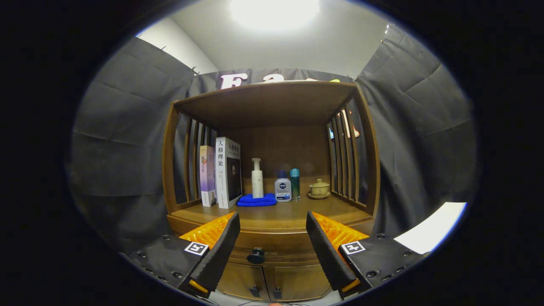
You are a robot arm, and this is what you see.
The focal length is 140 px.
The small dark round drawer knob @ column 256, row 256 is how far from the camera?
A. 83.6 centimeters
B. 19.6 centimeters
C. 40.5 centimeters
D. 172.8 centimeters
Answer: B. 19.6 centimeters
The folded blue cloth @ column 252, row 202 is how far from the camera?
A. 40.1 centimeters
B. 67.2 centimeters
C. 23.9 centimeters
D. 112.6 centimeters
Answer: A. 40.1 centimeters
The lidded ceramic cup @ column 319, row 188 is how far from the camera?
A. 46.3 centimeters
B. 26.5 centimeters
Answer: A. 46.3 centimeters
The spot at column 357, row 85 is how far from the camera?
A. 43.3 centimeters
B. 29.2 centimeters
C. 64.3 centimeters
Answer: B. 29.2 centimeters
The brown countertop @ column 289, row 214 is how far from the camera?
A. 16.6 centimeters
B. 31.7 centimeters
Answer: B. 31.7 centimeters
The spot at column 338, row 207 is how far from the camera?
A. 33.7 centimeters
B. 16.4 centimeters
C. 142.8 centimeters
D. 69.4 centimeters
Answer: A. 33.7 centimeters
